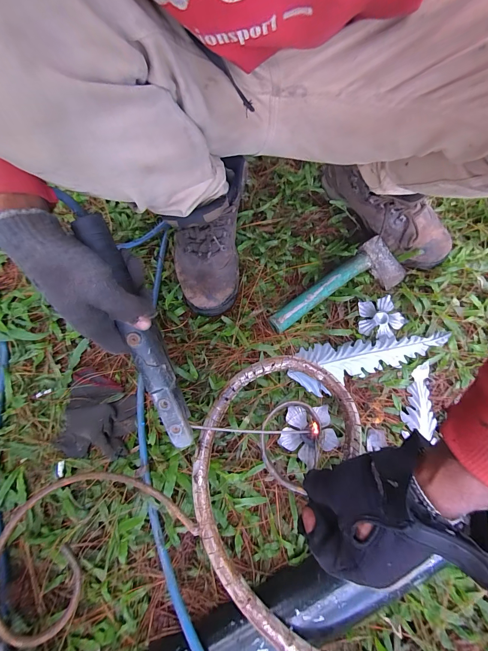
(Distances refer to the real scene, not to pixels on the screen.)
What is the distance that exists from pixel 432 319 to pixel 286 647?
477 mm

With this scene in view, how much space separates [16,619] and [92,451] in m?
0.191

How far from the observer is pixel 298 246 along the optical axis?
56.3 cm

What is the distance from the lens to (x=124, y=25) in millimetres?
178

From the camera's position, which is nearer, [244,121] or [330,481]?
[330,481]

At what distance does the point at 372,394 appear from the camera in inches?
17.85

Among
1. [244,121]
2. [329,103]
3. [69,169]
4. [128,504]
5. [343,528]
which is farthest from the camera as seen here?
[128,504]

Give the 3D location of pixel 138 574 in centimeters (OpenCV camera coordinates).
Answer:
(-13.7, 32.4, 38.4)

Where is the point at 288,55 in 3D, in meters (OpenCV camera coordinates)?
(0.043, -0.263, 0.287)

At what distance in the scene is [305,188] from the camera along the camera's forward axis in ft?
1.940

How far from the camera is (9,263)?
21.05 inches

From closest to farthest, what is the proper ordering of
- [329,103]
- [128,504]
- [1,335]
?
[329,103], [128,504], [1,335]

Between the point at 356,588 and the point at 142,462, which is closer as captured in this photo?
the point at 356,588

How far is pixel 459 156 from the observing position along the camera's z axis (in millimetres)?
270

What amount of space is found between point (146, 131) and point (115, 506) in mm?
452

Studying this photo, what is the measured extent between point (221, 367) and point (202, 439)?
12.8 cm

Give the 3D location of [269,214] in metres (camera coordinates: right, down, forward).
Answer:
(0.049, -0.214, 0.570)

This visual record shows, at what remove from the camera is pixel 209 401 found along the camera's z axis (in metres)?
0.458

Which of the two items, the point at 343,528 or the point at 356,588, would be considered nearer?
the point at 343,528

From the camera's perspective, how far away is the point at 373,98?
28.5 cm

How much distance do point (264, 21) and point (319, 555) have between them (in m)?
0.410

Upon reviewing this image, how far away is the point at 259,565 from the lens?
1.286 ft

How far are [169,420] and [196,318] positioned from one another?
0.640 feet
